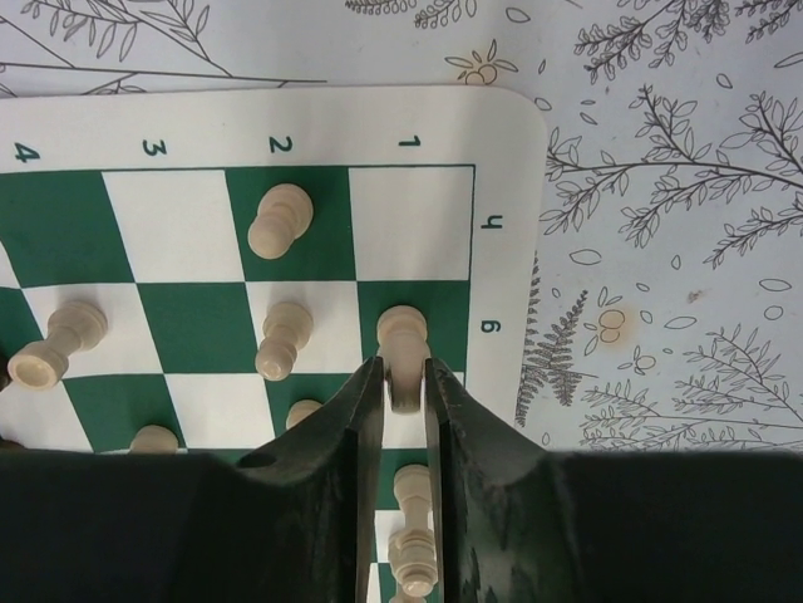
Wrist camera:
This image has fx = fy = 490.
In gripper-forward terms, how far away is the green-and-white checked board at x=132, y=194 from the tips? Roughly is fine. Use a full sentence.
The axial distance from the jaws to the green-and-white checked board at x=132, y=194 is 4cm.
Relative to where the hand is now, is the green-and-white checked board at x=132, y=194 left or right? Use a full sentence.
To grasp the green-and-white checked board at x=132, y=194, the jaws have to slide left.
